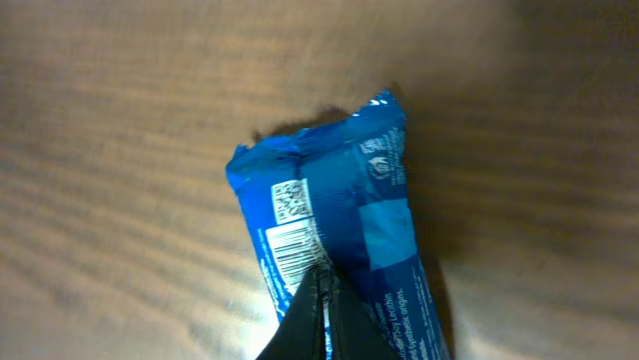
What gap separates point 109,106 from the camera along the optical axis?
5.66 inches

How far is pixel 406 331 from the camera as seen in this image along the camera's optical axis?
8.8cm

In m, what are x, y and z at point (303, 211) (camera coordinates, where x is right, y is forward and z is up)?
(-0.004, 0.091, -0.009)

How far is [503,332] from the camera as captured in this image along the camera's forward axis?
10.4cm

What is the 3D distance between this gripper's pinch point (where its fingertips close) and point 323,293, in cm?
1.0

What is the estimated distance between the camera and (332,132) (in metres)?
0.097

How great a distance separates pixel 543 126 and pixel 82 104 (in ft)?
0.608

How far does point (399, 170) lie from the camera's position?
0.093 m

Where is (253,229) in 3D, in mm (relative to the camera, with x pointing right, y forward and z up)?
(-19, 97, -15)

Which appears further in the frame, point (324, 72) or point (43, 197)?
point (43, 197)

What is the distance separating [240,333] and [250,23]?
12.2 cm

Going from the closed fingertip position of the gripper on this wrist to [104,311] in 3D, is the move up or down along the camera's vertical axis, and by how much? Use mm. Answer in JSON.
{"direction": "down", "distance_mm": 27}

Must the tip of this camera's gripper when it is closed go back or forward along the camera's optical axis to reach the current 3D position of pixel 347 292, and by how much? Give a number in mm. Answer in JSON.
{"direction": "back", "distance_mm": 18}

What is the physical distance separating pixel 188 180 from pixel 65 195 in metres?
0.070

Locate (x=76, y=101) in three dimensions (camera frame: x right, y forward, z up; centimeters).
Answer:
(-11.1, 14.9, 3.6)

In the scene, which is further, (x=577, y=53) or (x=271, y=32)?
(x=271, y=32)

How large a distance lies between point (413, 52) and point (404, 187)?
47mm

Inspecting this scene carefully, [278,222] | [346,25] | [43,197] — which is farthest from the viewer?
[43,197]

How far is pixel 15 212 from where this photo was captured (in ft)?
0.535

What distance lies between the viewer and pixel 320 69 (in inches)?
4.59

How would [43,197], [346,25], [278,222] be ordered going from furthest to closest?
[43,197], [346,25], [278,222]

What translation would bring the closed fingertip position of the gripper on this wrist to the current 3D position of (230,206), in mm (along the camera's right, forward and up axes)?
(-34, 34, 24)

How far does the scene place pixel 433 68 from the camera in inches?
4.19

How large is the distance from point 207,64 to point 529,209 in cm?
12.7

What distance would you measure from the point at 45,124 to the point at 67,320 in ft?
0.315

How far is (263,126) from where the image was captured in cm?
12.4

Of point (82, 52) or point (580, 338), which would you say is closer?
point (580, 338)
